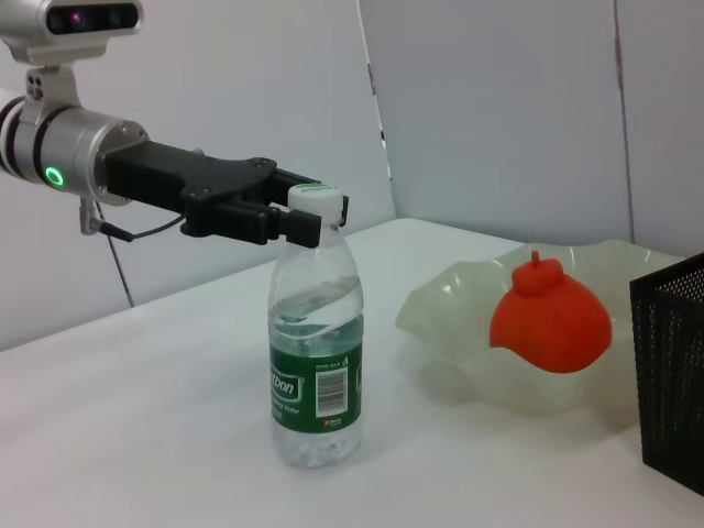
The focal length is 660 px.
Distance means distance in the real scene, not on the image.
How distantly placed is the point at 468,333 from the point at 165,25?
54.6cm

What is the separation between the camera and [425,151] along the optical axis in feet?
3.022

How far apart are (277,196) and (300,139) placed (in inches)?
21.03

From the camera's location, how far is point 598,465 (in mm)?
383

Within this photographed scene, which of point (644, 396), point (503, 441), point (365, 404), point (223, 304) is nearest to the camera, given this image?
point (644, 396)

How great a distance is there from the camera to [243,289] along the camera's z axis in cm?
82.8

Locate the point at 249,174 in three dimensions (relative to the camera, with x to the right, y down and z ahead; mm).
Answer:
(-67, -56, 405)

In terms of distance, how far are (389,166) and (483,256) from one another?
0.947 ft

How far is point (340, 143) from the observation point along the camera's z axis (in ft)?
3.160

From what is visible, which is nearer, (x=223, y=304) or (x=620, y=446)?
(x=620, y=446)

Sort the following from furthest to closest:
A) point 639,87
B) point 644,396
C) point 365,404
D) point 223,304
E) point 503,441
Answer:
1. point 223,304
2. point 639,87
3. point 365,404
4. point 503,441
5. point 644,396

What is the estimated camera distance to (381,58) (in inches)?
36.66

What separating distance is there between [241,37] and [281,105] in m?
0.098

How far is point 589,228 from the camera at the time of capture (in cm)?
72.6

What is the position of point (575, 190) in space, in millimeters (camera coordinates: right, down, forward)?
(234, -81, 723)

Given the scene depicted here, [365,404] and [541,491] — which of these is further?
[365,404]

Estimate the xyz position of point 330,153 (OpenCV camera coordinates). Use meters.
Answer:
(-0.042, -0.162, 0.961)

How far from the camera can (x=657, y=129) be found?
2.020ft

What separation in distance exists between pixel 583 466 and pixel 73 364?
528 millimetres

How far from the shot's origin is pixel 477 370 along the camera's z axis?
462mm

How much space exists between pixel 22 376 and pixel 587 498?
1.889 ft

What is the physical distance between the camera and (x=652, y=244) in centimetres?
66.4

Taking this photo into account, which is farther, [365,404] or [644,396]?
[365,404]
